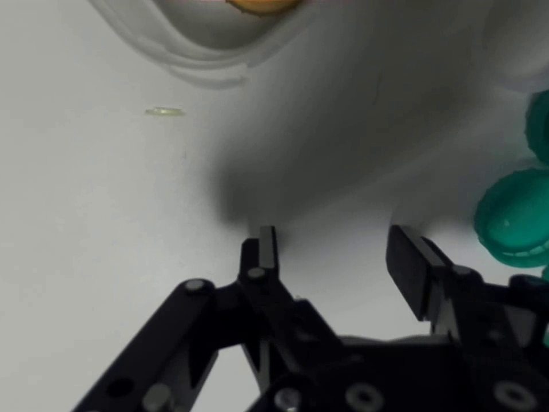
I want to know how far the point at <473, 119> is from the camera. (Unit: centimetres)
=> 15.2
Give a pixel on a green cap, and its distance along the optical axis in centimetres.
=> <532, 218>, 15.7 centimetres
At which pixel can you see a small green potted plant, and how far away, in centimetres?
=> not in this picture
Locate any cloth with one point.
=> cloth not found
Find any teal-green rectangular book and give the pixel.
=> no teal-green rectangular book in this image
